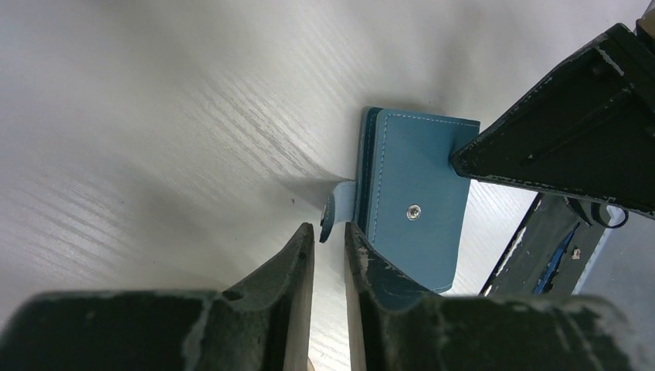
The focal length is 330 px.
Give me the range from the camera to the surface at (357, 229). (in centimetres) 12.7 centimetres
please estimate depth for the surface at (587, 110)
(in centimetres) 13.3 centimetres
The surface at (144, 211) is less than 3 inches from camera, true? no
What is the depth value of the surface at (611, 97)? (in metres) 0.126 metres
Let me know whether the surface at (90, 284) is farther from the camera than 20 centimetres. no
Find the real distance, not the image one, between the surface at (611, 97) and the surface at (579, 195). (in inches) 1.5 inches
